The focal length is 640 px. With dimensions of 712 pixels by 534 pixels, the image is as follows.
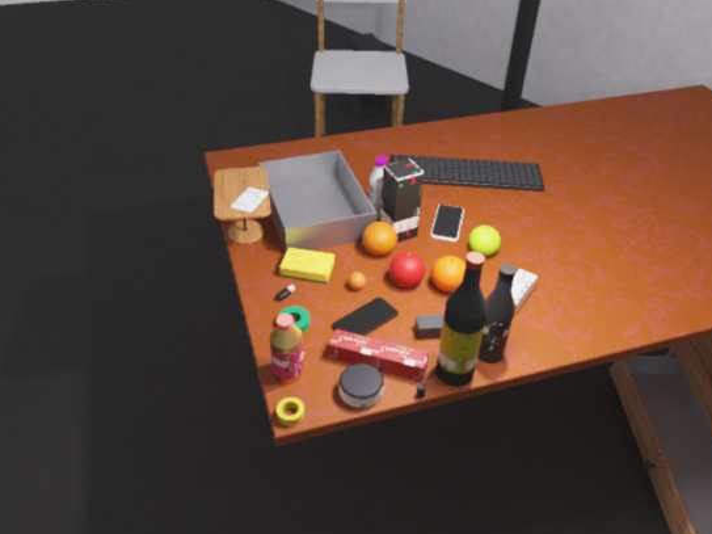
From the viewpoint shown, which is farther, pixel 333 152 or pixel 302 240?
pixel 333 152

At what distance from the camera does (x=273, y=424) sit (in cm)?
119.7

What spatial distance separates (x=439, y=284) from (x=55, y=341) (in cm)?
152.7

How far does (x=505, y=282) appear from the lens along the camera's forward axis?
1192 millimetres

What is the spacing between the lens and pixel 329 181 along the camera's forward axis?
1798mm

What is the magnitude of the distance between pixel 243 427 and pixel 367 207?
868 millimetres

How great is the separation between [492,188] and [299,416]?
0.919 metres

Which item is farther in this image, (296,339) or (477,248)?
(477,248)

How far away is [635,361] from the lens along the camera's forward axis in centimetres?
217.3

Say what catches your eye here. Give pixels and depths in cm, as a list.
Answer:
- box (401,197): 151.3 cm
- keyboard (477,172): 182.5 cm
- can (361,385): 122.6 cm
- sponge (307,265): 148.5 cm

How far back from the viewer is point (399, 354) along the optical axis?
1276 millimetres

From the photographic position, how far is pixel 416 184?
4.951 ft

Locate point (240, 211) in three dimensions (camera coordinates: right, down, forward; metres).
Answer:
(-0.265, -0.127, 1.471)

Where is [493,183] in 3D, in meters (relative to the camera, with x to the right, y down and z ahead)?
(0.385, -0.236, 1.792)

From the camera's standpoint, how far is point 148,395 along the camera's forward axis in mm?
2121

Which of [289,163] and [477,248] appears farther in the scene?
[289,163]

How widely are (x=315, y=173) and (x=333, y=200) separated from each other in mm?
120

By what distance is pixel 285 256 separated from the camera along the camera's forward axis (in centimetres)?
150.8
